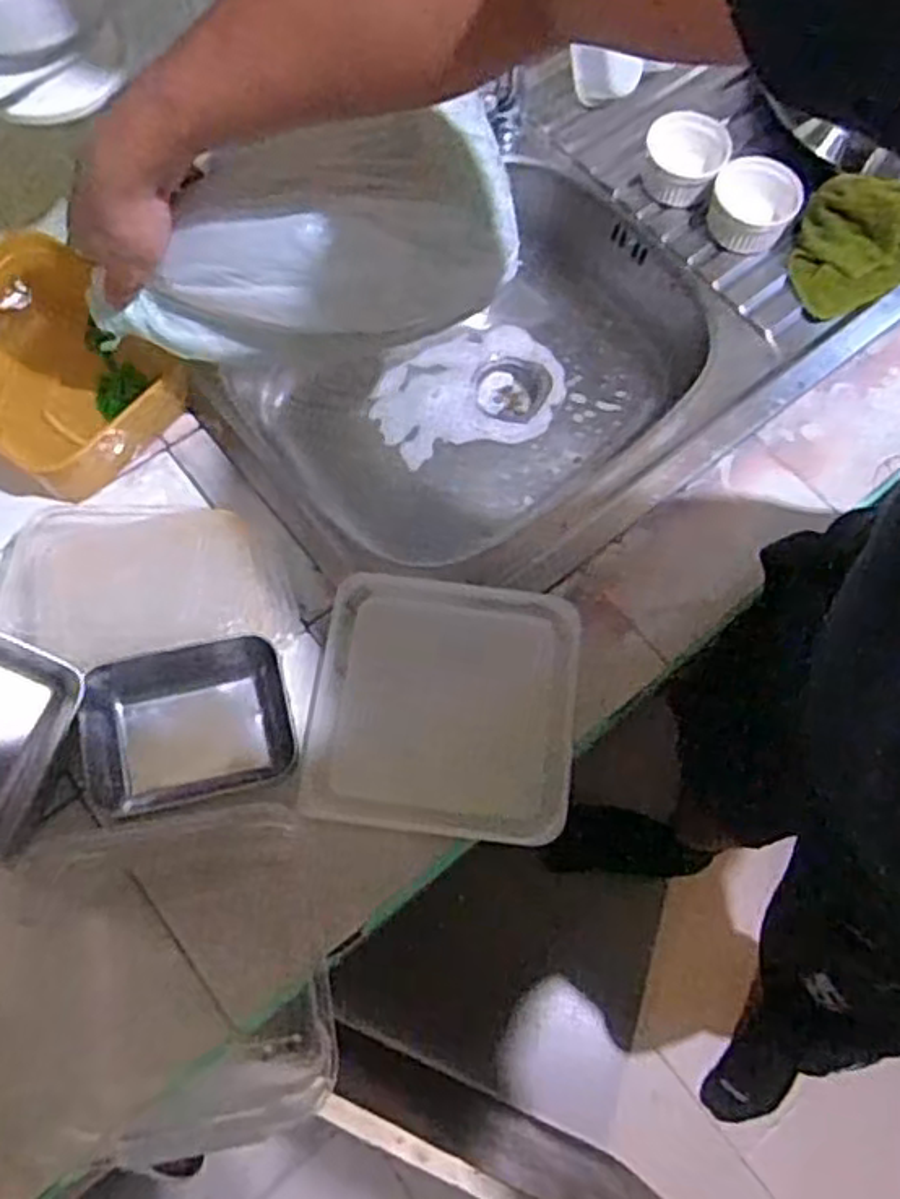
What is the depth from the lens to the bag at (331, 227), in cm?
59.5
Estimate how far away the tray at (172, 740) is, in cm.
63.7
